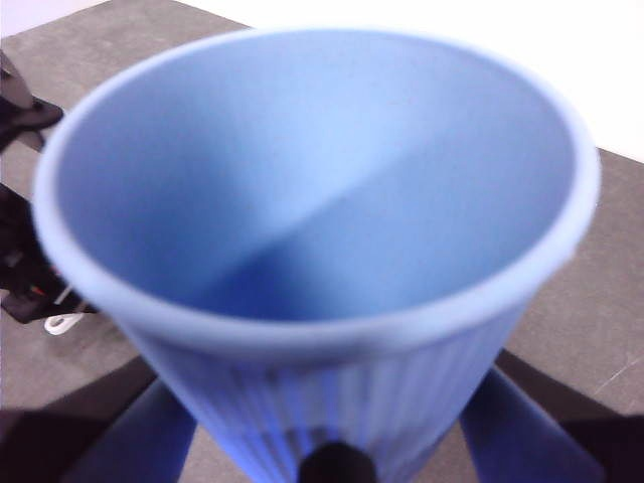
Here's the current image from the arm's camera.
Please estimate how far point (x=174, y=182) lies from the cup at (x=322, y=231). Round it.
0.04 m.
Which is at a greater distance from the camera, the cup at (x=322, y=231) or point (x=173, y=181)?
The cup at (x=322, y=231).
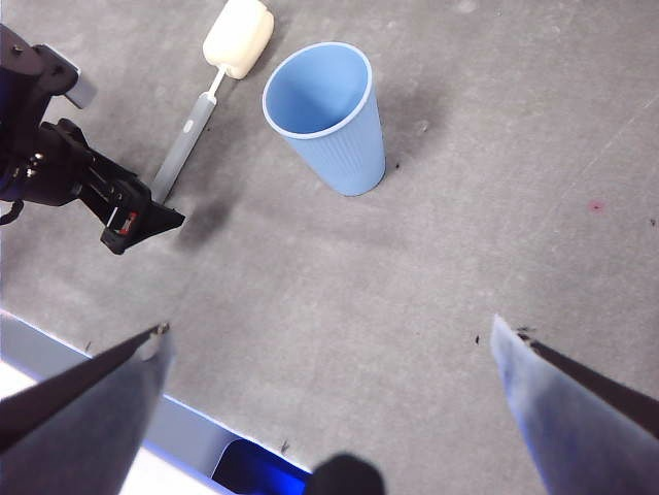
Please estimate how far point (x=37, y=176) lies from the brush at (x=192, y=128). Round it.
0.18 m.
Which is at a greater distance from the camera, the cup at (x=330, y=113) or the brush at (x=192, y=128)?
The brush.
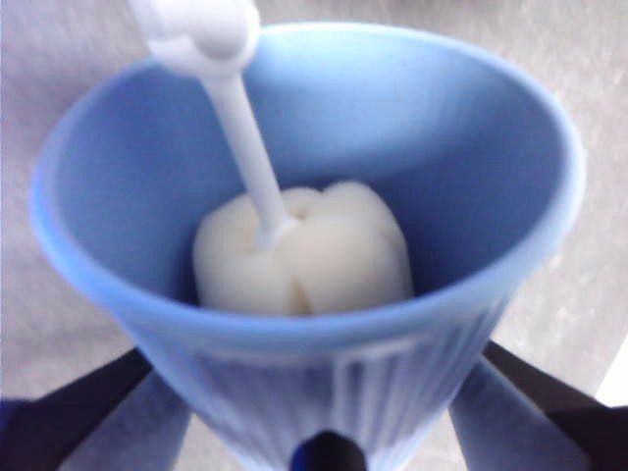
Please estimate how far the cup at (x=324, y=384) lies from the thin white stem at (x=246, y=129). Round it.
0.06 m.
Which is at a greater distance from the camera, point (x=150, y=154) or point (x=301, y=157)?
Point (x=301, y=157).
